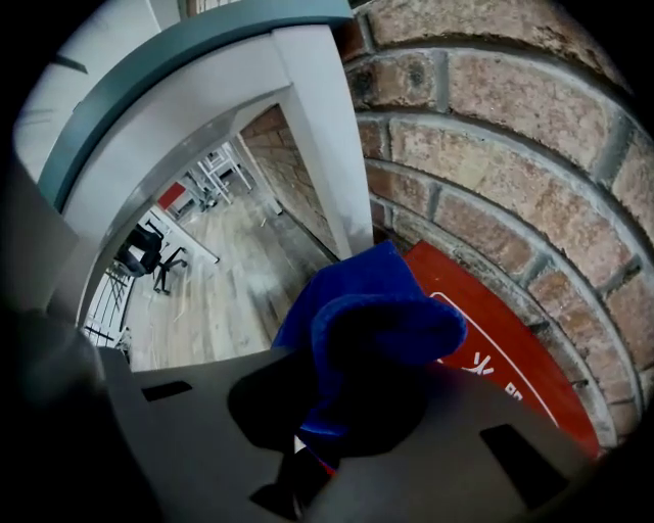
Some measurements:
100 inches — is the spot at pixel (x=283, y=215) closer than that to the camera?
yes

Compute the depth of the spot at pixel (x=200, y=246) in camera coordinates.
40.2 inches

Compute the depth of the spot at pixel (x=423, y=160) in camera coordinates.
4.8 inches

